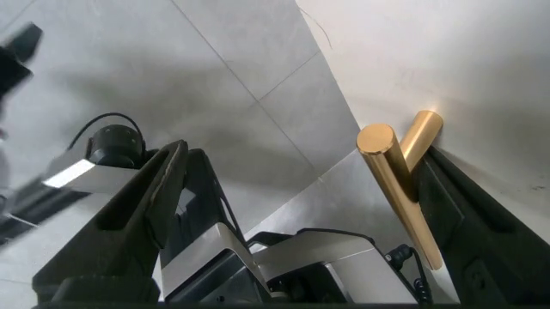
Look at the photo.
Input: Which is nearer to the camera, would you say: pixel (61, 89) or pixel (284, 87)? Reply in plain English.
Output: pixel (61, 89)
Input: Pixel (220, 78) is how far from the camera? Round it. Reply in plain English.
Output: 0.59 metres, roughly.
Input: Along the viewing direction, how far away is pixel (369, 250)? Round it. Reply in plain English.
Output: Close to 0.54 metres.
Input: Camera distance of pixel (92, 115)? Round it. Reply in plain English.
Output: I'd say 0.56 metres.
Input: please estimate depth for pixel (329, 194)
Round it. Reply in plain English.
Output: Estimated at 0.90 metres.
Input: depth from camera for pixel (214, 86)
Round it. Reply in plain English.
Output: 0.60 metres or so.
